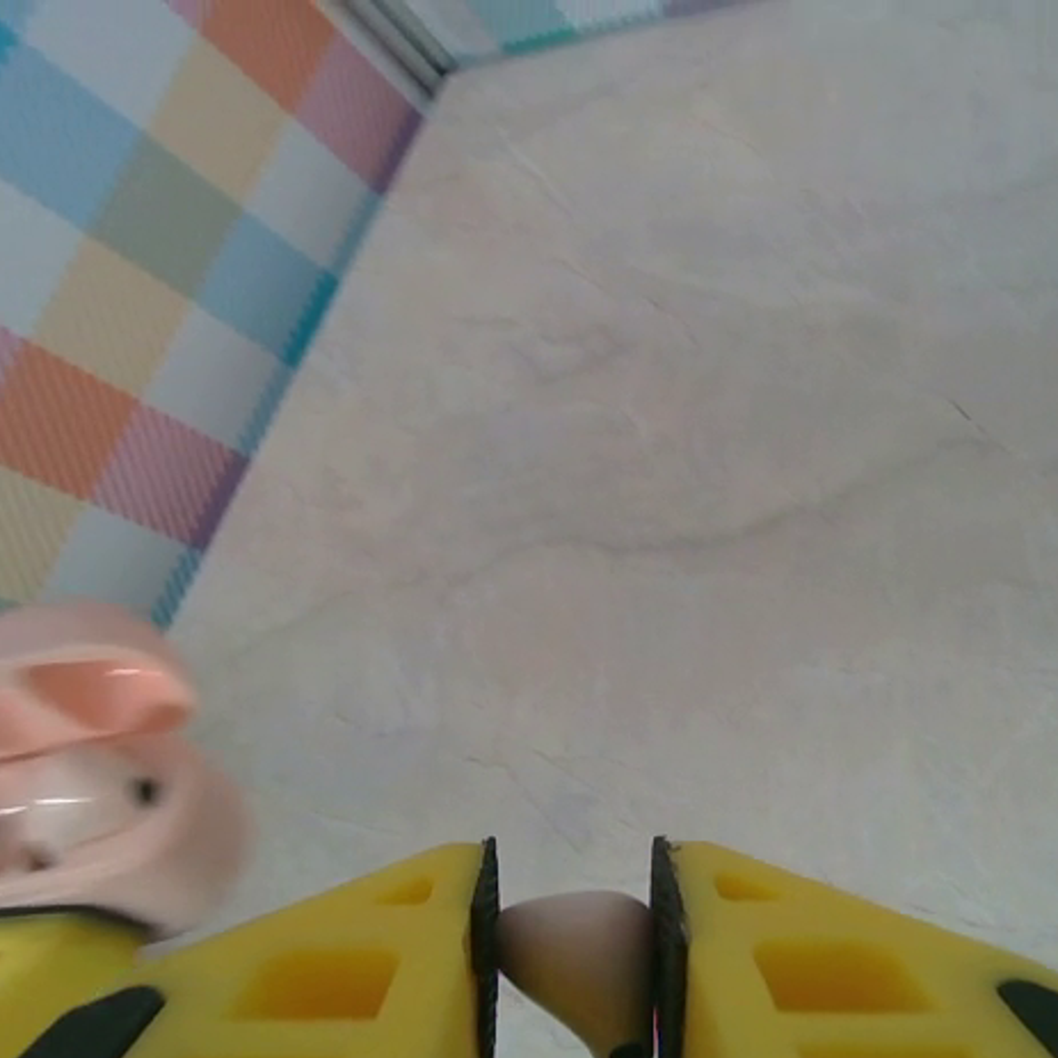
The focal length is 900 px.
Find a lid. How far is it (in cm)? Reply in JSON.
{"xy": [39, 679], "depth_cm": 12.3}
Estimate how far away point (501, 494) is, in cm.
51.0
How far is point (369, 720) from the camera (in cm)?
50.5
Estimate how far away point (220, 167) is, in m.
0.691
